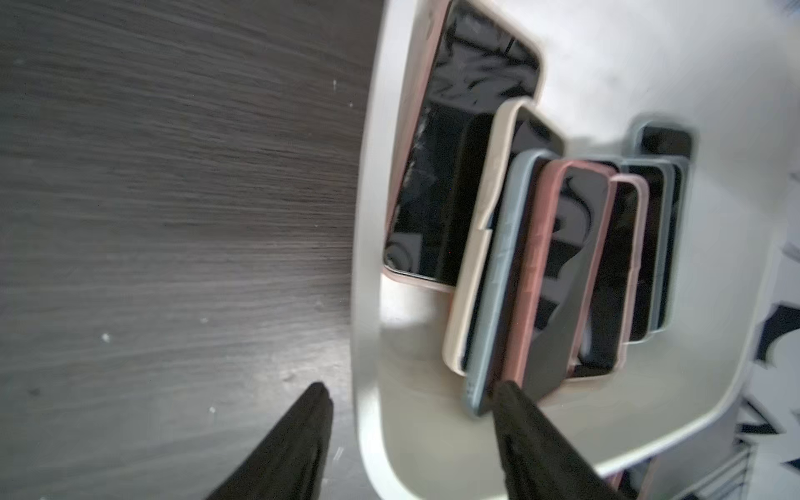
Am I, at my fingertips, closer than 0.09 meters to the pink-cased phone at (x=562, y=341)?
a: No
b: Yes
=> a: No
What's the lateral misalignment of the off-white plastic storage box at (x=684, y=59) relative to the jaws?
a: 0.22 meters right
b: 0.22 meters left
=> a: 0.22 meters right
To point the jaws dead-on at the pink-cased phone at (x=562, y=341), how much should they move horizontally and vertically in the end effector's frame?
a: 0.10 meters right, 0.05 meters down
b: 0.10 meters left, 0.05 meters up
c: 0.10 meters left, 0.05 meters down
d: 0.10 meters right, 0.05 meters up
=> a: 0.10 meters right, 0.05 meters down
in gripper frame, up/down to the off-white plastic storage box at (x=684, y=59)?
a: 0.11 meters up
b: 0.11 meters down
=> a: 0.11 meters up
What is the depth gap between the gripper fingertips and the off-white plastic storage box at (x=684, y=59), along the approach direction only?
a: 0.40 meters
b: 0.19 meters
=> b: 0.19 meters
